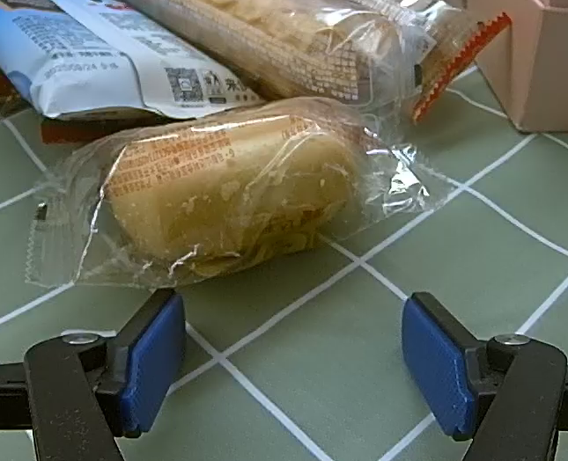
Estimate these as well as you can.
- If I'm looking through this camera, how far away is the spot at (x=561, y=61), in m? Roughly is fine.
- approximately 0.21 m
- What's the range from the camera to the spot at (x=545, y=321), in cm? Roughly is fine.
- approximately 17 cm
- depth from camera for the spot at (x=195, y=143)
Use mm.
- approximately 163 mm
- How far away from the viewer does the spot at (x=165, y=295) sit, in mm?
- approximately 145 mm
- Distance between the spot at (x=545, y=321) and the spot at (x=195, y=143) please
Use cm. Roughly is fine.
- approximately 11 cm
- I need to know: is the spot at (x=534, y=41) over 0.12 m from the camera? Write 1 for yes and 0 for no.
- 1
